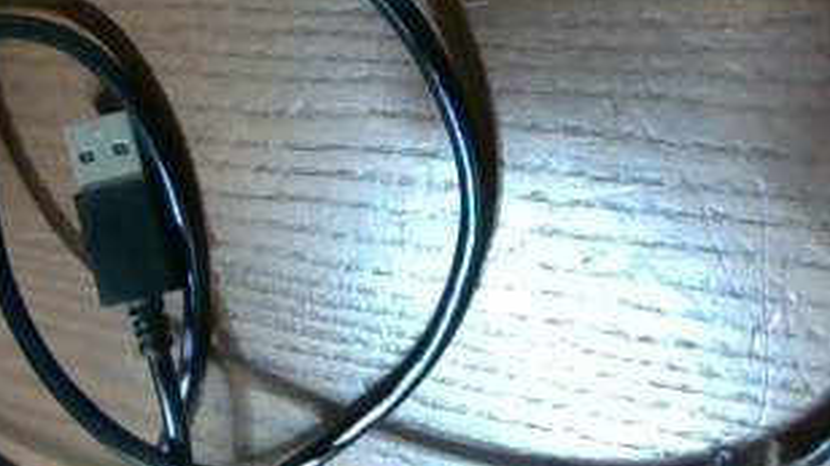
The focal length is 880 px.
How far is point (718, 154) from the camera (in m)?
0.119
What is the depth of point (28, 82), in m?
0.161
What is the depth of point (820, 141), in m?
0.114
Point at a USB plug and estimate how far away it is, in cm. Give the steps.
Location: (133, 249)
Endpoints: (100, 117), (145, 300)
Span in pixels = sqrt((145 - 100)^2 + (300 - 117)^2) = 188 px
Actual span ≈ 3.4 cm
Depth = focal length * actual span / span in pixels = 880 * 3.4 / 188 = 15.9 cm
